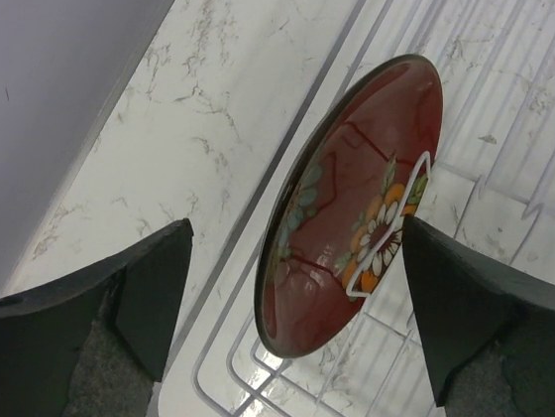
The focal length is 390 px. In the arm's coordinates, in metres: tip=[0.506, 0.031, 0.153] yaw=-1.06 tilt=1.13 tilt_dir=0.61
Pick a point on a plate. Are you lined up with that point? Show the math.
Plate: pixel (341, 194)
Going straight down, the gripper lands at: (304, 233)
Offset right in the picture ≈ 0.014 m
Offset up in the picture ≈ 0.019 m
Picture right, in the arm's axes = (cos(yaw), sin(yaw)) = (cos(-1.06), sin(-1.06)) = (0.489, -0.872)
Picture up, in the arm's axes = (-sin(yaw), cos(yaw)) = (0.872, 0.489)
Move = offset right × picture right + offset up × picture up = 0.014 × (0.489, -0.872) + 0.019 × (0.872, 0.489) = (0.023, -0.003) m
Target = tip + move = (0.506, 0.031) + (0.023, -0.003) = (0.529, 0.028) m
Length of the move = √(0.023² + (-0.003)²) = 0.023 m
Lined up (within 0.02 m)? 0.023 ≥ 0.02, so no
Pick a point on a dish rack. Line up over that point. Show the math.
Dish rack: pixel (508, 17)
Going straight down, the gripper lands at: (304, 233)
Offset right in the picture ≈ 0.133 m
Offset up in the picture ≈ 0.165 m
Picture right, in the arm's axes = (cos(yaw), sin(yaw)) = (cos(-1.06), sin(-1.06)) = (0.489, -0.872)
Picture up, in the arm's axes = (-sin(yaw), cos(yaw)) = (0.872, 0.489)
Move = offset right × picture right + offset up × picture up = 0.133 × (0.489, -0.872) + 0.165 × (0.872, 0.489) = (0.209, -0.035) m
Target = tip + move = (0.506, 0.031) + (0.209, -0.035) = (0.715, -0.004) m
Length of the move = √(0.209² + (-0.035)²) = 0.212 m
Lined up already (within 0.02 m)? 0.212 ≥ 0.02, so no
